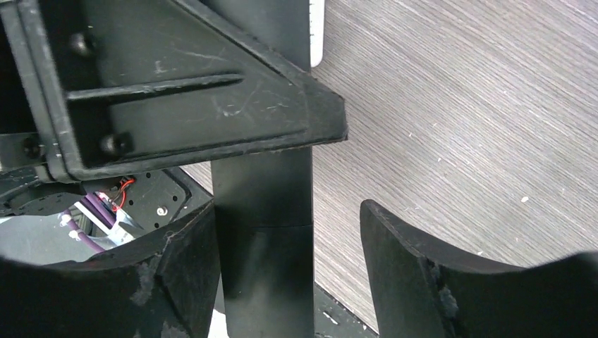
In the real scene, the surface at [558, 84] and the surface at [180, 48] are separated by 0.301 m, point to point.
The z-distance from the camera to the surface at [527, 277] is 0.043 m.
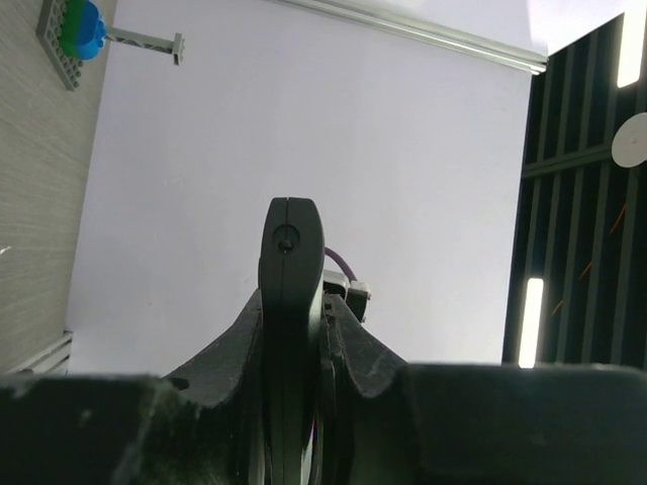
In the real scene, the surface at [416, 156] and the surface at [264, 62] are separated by 0.373 m, point to point.
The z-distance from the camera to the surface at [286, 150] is 0.879 m.
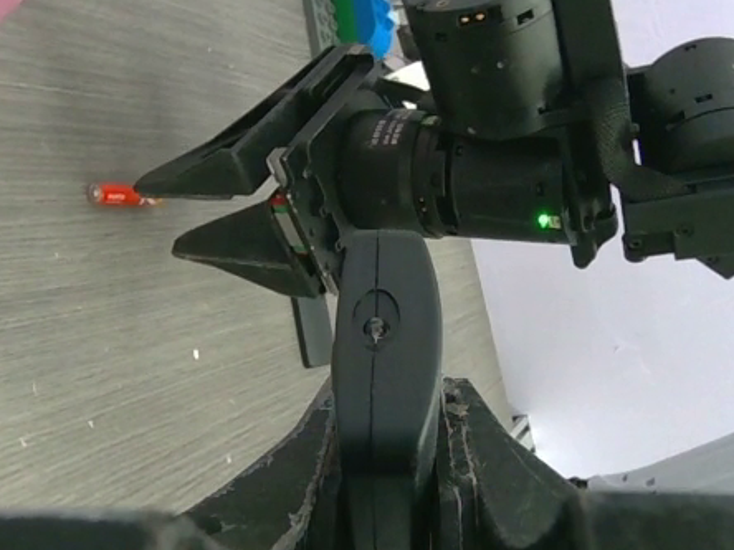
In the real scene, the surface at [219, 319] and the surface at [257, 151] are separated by 0.143 m, point to point.
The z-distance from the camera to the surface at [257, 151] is 0.310 m.
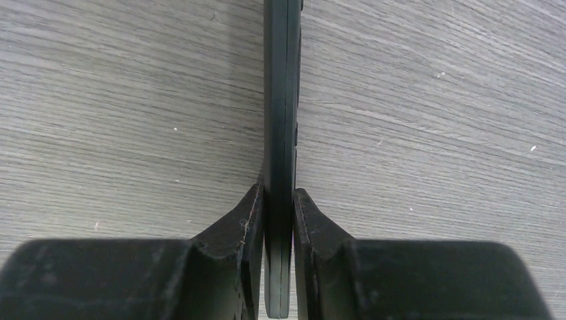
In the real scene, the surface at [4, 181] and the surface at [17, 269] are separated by 0.129 m, point to point.
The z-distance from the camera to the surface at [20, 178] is 0.125 m.
